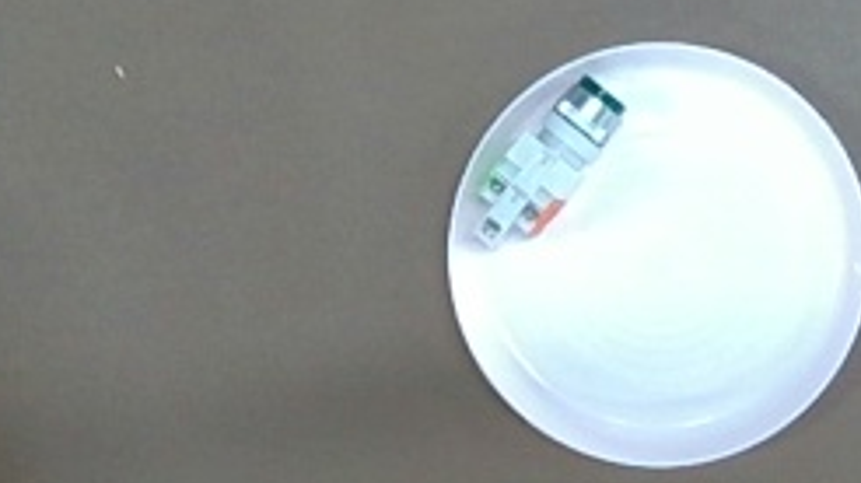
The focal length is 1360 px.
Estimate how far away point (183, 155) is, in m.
0.613
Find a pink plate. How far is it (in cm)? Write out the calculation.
Position in the image: (659, 250)
Edge pixels: (661, 43), (661, 467)
Span in pixels = 467 - 43 = 424 px
Physical span ≈ 18.5 cm
Depth = focal length · physical span / span in pixels = 1360 · 18.5 / 424 = 59.3 cm
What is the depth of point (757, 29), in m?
0.591
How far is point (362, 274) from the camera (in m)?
0.616
